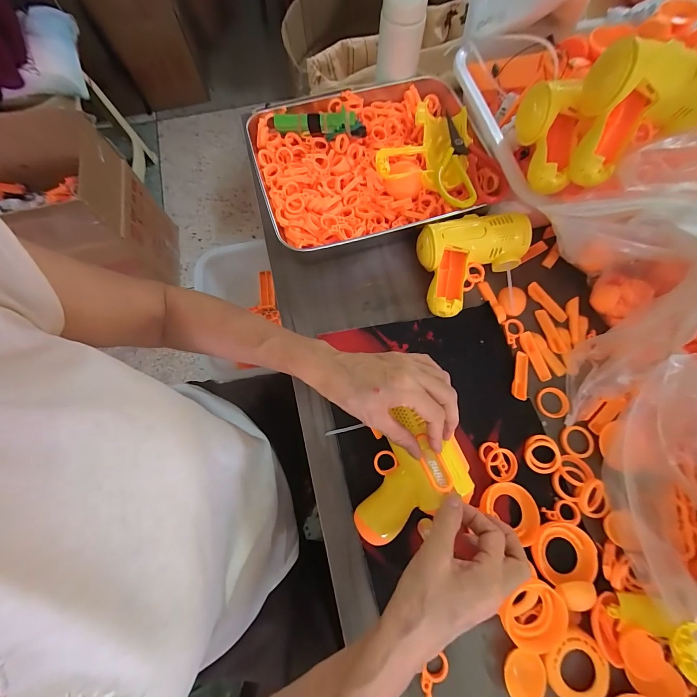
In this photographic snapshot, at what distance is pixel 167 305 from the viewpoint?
318 mm

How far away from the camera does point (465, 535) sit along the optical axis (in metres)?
0.285

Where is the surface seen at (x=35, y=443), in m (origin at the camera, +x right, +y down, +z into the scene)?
(-0.157, 0.048, 0.159)

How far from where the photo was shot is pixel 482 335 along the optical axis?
1.310 ft

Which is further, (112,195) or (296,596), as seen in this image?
(112,195)

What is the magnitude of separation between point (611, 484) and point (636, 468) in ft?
0.124

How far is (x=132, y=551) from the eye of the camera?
0.184 m

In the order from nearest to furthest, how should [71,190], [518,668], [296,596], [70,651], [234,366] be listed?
[70,651]
[518,668]
[296,596]
[234,366]
[71,190]

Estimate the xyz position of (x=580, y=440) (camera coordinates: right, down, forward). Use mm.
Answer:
(264, 104, 361)

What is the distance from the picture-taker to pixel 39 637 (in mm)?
139

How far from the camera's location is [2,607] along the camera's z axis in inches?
5.11

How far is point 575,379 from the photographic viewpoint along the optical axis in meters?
0.385

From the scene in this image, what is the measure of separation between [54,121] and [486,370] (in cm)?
133.7

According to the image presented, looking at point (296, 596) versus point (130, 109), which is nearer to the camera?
point (296, 596)

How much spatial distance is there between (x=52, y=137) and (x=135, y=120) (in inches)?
28.46

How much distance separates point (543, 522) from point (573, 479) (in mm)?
55

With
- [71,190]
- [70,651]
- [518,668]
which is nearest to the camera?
[70,651]

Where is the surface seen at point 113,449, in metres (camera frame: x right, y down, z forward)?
(-0.141, 0.061, 0.191)

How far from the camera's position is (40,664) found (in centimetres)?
13.9

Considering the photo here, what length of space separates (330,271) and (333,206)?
84 millimetres

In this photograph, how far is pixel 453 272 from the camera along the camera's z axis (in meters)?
0.410

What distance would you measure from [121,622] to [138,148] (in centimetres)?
180.6

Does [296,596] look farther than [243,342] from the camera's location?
Yes
